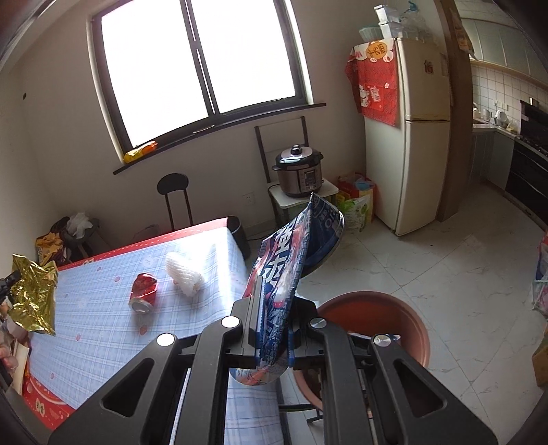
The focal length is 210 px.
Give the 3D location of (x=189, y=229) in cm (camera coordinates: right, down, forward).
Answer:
(-27.9, 0.7, 67.1)

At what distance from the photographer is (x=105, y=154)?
41.59 inches

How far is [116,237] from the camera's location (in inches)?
54.91

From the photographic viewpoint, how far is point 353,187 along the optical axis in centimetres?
150.6

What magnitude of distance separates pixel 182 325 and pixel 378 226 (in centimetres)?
156.6

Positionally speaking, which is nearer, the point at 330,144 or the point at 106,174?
the point at 106,174

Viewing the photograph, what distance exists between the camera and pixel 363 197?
4.664 feet

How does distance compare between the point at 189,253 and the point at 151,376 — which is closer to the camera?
the point at 151,376

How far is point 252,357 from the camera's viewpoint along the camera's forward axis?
0.204 ft

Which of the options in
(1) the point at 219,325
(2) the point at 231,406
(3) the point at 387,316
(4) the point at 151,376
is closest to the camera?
(4) the point at 151,376

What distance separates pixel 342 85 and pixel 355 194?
84.5 centimetres

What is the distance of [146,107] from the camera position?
111.0cm

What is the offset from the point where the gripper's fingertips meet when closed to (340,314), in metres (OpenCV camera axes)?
(0.141, 0.146, 0.271)

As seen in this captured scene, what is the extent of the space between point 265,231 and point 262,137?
2.485 feet

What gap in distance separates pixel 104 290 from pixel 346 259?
1.356m

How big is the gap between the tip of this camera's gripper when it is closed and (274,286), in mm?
29

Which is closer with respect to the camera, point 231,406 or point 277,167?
point 231,406

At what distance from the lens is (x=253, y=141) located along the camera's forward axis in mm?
1356

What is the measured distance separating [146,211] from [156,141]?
0.524 meters

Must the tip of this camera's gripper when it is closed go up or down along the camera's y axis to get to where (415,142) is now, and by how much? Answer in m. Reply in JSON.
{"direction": "up", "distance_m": 0.539}

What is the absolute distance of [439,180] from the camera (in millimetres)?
1168

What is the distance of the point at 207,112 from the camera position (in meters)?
1.285

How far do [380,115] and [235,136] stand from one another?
3.185 ft

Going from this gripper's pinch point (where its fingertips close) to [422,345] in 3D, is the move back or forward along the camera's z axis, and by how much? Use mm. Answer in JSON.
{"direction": "forward", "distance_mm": 138}

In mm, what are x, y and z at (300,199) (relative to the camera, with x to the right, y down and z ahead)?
(164, -171, 1250)

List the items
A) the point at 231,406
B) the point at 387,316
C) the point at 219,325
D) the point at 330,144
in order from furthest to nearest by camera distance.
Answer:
the point at 330,144 > the point at 387,316 > the point at 231,406 > the point at 219,325

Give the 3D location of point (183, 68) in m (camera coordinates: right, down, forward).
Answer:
(-0.618, -1.101, 1.044)
